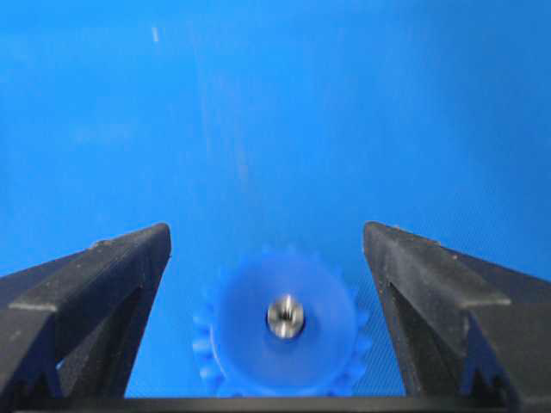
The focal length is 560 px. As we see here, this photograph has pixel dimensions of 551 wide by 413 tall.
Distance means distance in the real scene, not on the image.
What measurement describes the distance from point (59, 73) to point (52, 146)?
0.043 meters

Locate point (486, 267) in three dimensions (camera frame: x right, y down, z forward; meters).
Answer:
(0.039, 0.010, 0.102)

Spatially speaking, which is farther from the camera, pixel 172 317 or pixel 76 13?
pixel 76 13

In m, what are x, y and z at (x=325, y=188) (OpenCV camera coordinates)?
(0.024, -0.012, 0.254)

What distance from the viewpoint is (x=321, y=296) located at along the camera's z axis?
0.597ft

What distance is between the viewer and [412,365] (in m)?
0.122

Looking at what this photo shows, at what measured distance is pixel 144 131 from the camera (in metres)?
0.263

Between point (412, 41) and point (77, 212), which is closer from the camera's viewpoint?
point (77, 212)

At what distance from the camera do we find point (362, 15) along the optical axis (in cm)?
30.5

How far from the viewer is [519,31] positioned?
30.7 centimetres

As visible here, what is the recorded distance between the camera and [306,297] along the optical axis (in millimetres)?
182

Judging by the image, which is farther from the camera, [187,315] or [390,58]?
[390,58]

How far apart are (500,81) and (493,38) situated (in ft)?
0.099

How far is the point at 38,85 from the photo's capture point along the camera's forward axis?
272 mm

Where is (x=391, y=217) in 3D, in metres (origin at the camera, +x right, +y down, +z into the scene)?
(0.053, 0.001, 0.249)

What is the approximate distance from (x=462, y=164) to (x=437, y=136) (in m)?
0.019

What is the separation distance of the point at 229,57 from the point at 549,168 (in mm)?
166

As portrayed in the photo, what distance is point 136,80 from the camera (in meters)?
0.276

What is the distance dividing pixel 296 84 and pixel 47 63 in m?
0.124

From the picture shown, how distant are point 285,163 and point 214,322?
0.102 m

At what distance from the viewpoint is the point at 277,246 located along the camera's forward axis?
0.239m
